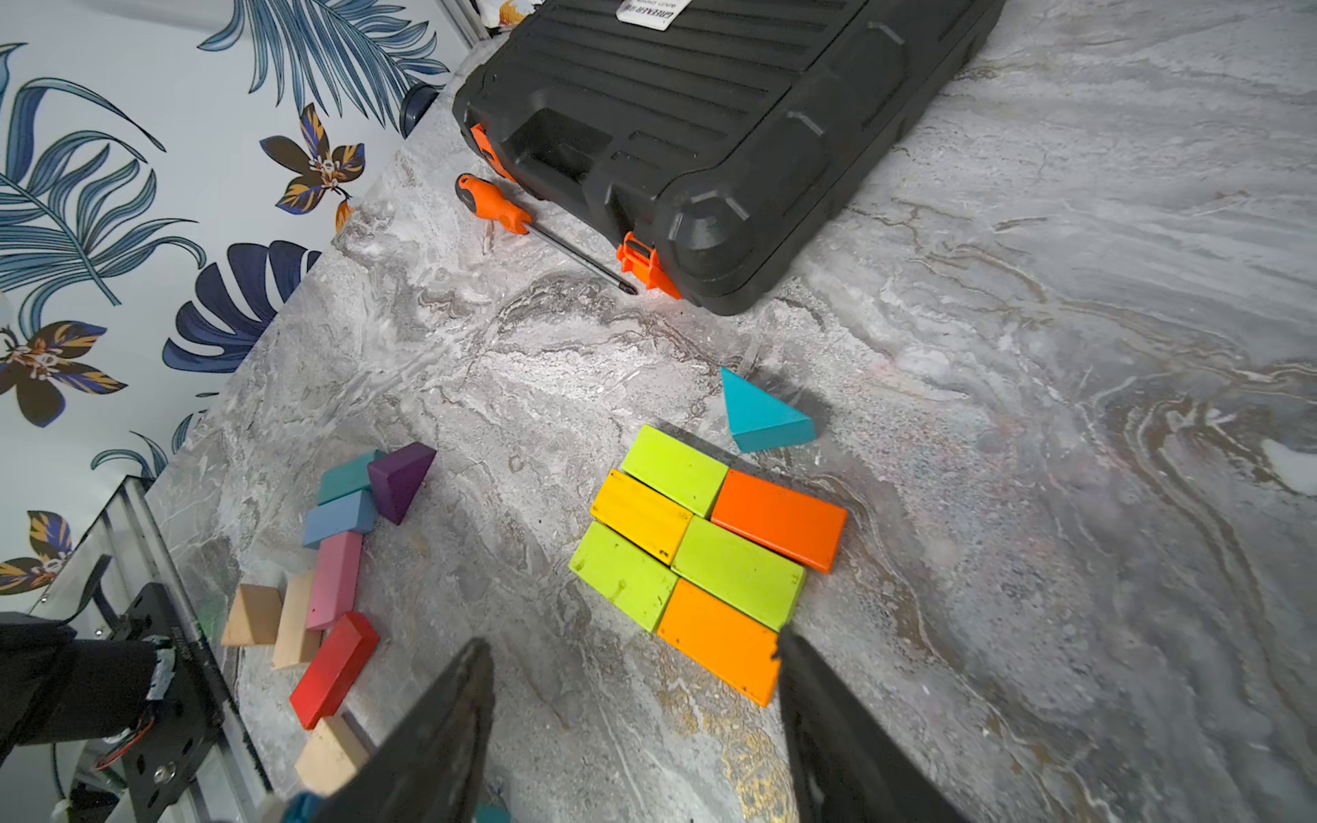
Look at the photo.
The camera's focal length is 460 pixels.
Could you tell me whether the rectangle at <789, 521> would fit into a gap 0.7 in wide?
nope
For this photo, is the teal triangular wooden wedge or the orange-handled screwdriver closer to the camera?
teal triangular wooden wedge
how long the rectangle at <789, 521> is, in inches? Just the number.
2.4
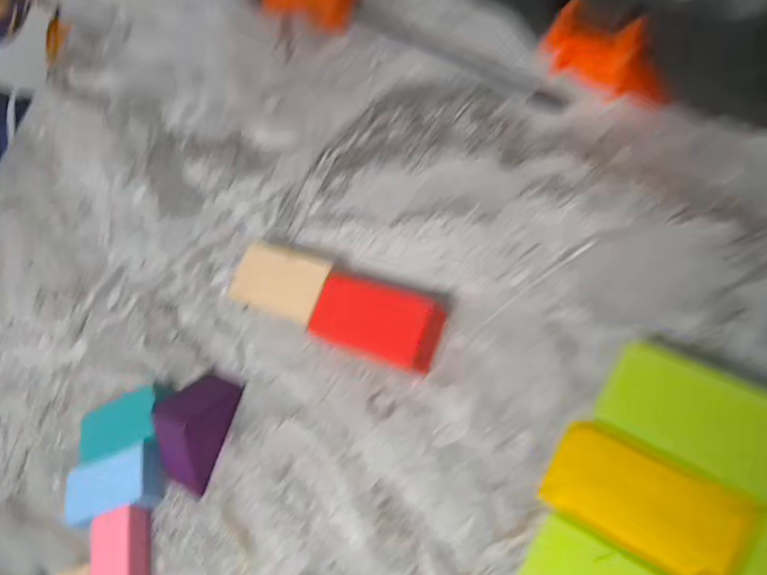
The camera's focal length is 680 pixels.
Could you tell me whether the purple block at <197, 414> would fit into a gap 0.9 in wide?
nope
